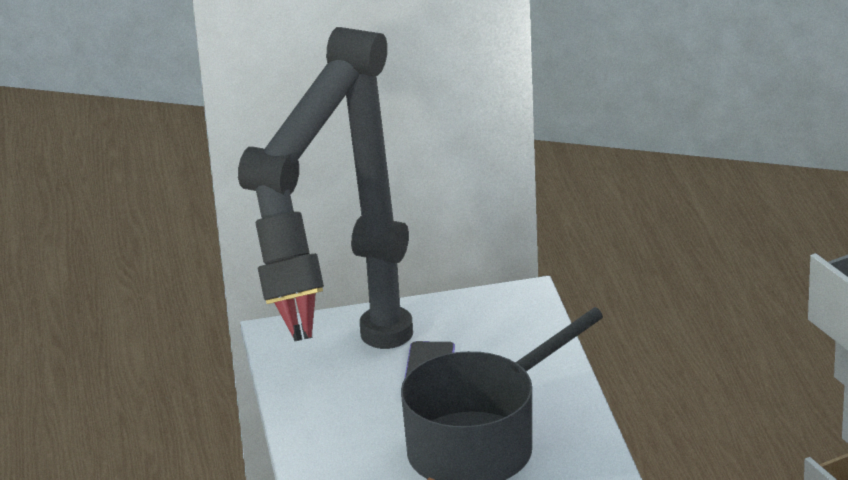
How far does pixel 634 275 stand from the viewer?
5.803m

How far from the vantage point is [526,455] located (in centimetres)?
364.2

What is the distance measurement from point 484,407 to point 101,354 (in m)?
2.054

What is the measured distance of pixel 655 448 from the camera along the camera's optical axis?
5.205m

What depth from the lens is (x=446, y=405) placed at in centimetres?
375.5

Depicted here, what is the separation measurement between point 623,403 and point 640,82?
1166mm

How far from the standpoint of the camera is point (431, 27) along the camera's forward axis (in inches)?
156.61

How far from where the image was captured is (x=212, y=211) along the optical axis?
616.5 centimetres

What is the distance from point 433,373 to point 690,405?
1.727 m

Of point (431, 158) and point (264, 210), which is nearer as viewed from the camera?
point (264, 210)

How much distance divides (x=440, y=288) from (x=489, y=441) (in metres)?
0.715

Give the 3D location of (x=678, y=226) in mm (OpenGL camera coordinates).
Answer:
(637, 34, -5986)

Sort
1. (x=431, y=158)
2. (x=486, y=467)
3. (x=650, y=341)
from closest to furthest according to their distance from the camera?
(x=486, y=467) → (x=431, y=158) → (x=650, y=341)

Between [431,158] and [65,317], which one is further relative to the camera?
[65,317]

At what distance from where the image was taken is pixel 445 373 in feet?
12.223

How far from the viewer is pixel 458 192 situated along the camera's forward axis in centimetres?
415.1

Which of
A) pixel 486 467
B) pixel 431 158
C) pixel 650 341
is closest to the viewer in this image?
pixel 486 467

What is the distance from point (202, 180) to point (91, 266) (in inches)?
18.66

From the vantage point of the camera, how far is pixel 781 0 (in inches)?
235.39

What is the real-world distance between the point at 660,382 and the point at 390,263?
5.495ft

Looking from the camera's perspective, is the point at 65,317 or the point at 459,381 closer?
the point at 459,381

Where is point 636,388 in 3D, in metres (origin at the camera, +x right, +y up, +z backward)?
(0.480, -0.335, -5.400)

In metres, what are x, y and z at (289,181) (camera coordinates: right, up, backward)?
(-0.206, 0.090, -3.666)
